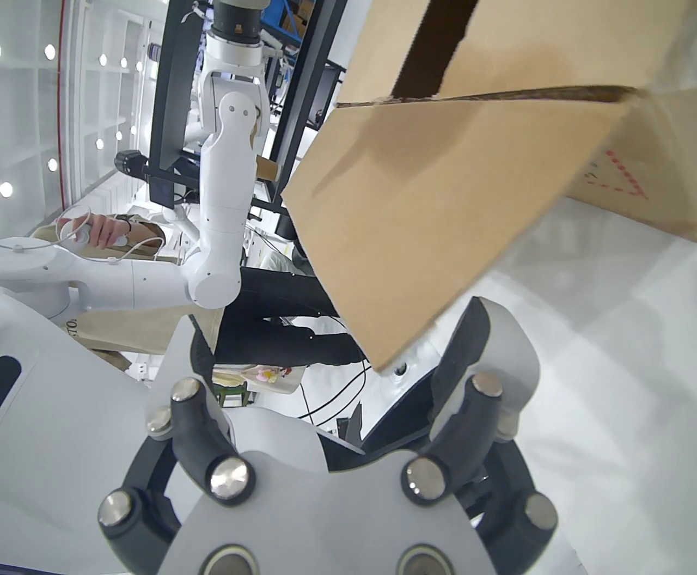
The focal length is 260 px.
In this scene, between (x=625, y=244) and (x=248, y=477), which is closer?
(x=248, y=477)

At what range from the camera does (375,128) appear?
0.648 feet

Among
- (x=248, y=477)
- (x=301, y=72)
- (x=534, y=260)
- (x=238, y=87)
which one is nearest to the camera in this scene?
(x=248, y=477)

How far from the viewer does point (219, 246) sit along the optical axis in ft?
1.566

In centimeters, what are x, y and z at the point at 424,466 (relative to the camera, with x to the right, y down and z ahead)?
(1.8, 4.1, 6.0)

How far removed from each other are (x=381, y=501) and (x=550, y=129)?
137mm

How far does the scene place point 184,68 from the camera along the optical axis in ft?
2.171

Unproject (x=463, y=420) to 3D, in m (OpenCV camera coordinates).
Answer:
(0.030, 0.033, 0.066)

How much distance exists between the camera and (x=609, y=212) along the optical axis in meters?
0.201

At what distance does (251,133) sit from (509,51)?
38.6 centimetres

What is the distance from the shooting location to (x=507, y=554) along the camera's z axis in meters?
0.061

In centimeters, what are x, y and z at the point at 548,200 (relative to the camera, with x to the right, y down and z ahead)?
(7.3, -3.2, 9.1)

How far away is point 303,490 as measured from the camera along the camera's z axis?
62 mm

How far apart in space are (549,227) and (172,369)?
30.7 centimetres

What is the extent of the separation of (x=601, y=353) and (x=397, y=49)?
0.295 metres

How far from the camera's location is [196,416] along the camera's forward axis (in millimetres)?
71

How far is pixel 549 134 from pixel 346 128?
0.189 meters

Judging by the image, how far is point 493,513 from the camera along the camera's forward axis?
0.068 metres

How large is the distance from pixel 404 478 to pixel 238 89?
0.485 m

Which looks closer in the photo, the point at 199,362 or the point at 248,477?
the point at 248,477

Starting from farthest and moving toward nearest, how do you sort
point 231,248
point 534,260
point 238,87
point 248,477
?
1. point 231,248
2. point 238,87
3. point 534,260
4. point 248,477

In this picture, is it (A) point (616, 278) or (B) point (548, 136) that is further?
(A) point (616, 278)

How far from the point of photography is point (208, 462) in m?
0.064
